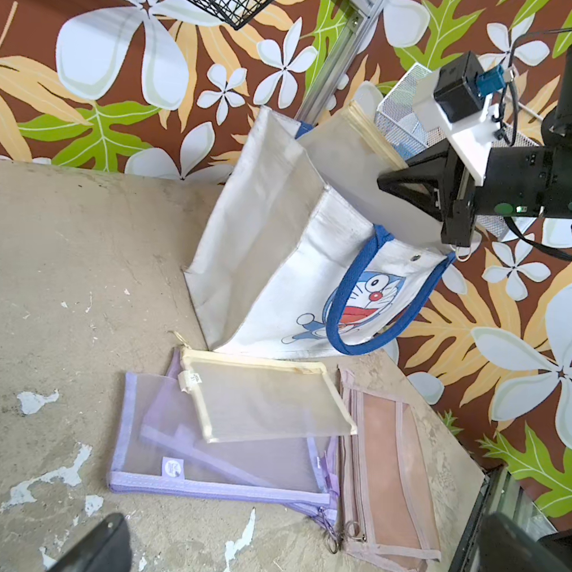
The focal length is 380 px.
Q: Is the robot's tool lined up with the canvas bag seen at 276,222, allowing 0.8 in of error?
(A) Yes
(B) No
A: (B) No
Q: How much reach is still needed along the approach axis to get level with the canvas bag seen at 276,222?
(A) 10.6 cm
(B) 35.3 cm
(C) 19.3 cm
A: (B) 35.3 cm
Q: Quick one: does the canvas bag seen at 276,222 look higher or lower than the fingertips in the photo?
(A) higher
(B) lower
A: (A) higher
